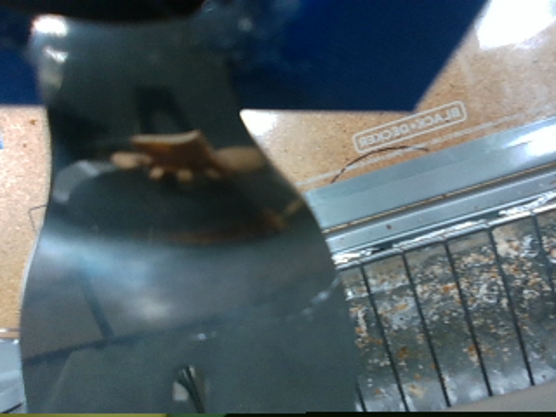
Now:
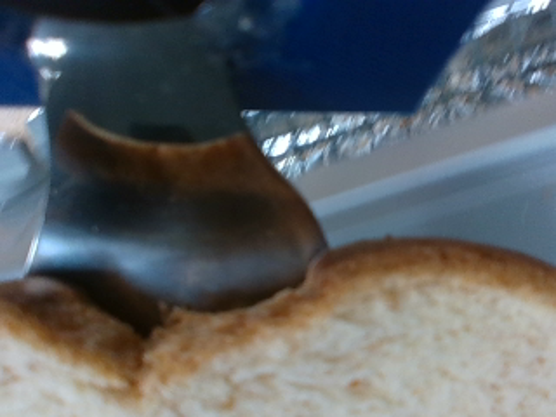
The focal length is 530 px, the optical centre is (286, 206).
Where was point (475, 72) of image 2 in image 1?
[524, 237]
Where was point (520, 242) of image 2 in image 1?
out of view
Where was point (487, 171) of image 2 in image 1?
out of view
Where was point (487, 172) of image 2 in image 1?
out of view
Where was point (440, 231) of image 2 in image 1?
out of view
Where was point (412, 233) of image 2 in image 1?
out of view
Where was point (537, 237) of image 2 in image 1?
out of view
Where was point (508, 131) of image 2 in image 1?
out of view
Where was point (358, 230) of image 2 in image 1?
out of view
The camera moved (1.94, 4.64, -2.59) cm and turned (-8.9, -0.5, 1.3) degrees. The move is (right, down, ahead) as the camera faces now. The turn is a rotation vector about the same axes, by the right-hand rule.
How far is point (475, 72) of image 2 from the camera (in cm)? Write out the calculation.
In image 1: (524, 237)
Lens distortion: small
Without the rotation = (524, 237) rotated by (8.9, 0.5, -1.3) degrees = (530, 149)
Shift in y = 149 - 72 = 77 px
Pixels from centre = 149 - 206 = -57 px
Depth = (focal length × move down - pixels from centre × move ahead) / shift = (530 × 4.64 - (-57) × (-2.59)) / 77 = (2459.2 - 147.63) / 77 = 2311.57 / 77 = 30.0 cm
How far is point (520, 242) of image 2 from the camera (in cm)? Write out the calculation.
In image 1: out of view, so can't triangulate
Depth by eye ≈ 15.0 cm
